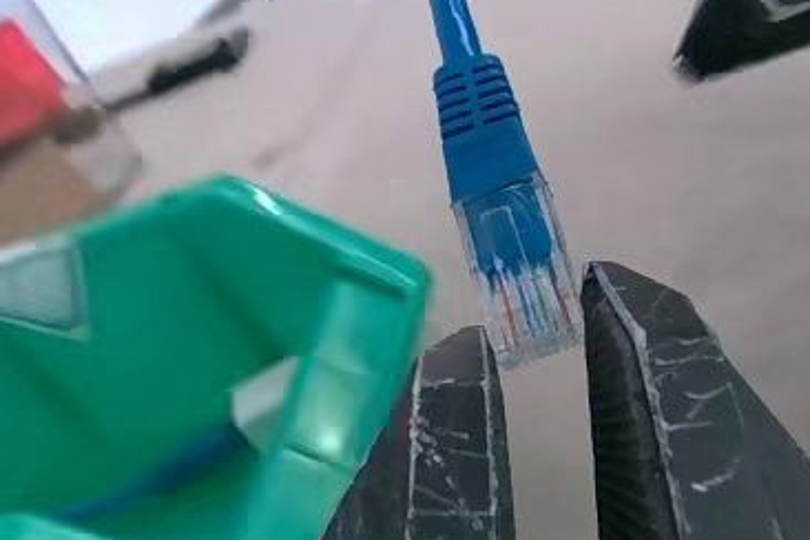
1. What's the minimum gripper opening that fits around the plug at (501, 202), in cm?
1.2
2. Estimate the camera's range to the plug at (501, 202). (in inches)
4.3
